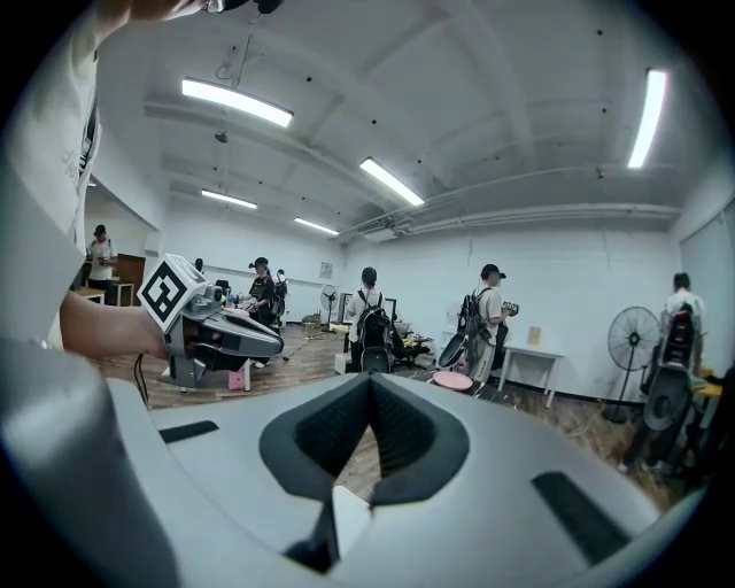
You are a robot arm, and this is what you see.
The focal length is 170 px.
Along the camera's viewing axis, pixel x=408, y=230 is 142.8 in out.
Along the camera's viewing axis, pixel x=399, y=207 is 146.2 in out.
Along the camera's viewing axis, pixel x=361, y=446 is 44.5 in out.
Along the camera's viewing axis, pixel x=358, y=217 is 182.2 in out.
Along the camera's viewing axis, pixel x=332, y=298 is 207.0 in out.
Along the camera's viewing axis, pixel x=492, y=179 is 98.9 in out.
